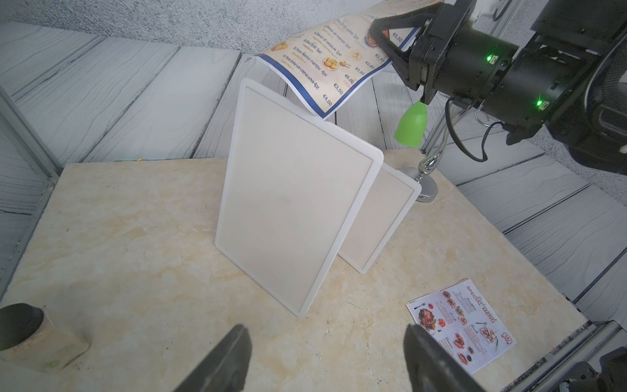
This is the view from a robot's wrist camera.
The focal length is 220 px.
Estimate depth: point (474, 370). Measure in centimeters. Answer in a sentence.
Point (474, 370) appears at a camera distance of 40.2 cm.
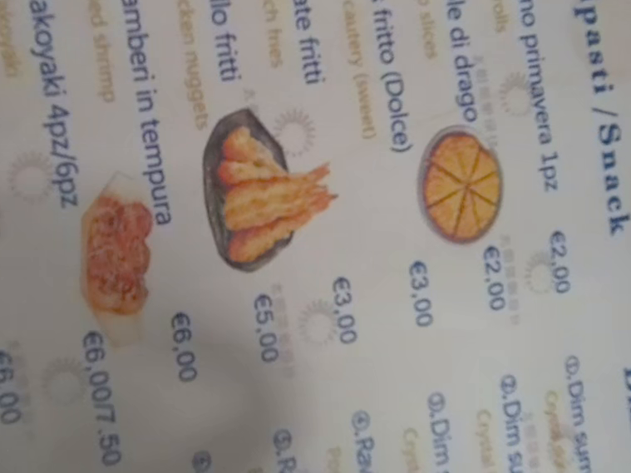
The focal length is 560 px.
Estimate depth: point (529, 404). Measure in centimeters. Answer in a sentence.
Point (529, 404) appears at a camera distance of 13.5 cm.
